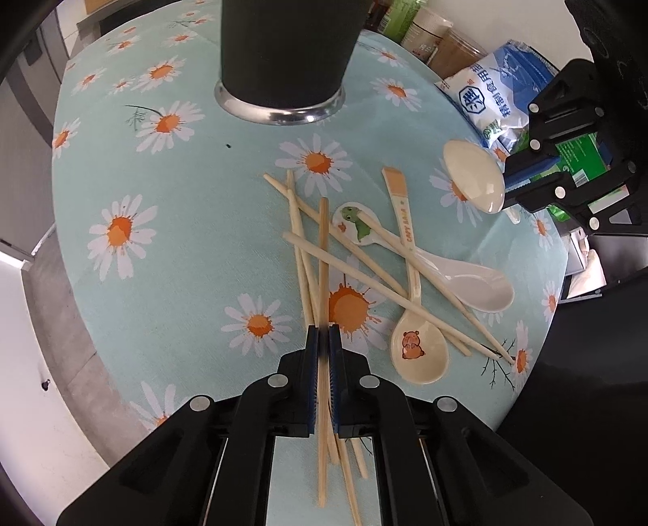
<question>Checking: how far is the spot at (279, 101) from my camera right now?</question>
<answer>about 15.5 cm</answer>
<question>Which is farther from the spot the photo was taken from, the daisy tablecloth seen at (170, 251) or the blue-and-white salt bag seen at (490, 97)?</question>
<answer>the blue-and-white salt bag</answer>
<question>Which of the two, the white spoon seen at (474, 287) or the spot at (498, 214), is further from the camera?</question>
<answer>the spot at (498, 214)</answer>
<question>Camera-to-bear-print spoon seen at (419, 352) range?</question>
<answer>about 14.9 cm</answer>
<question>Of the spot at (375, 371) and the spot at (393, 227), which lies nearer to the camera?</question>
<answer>the spot at (375, 371)</answer>
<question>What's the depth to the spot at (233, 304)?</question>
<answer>about 13.5 cm</answer>
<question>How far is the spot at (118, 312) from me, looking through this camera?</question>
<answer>about 11.5 cm</answer>
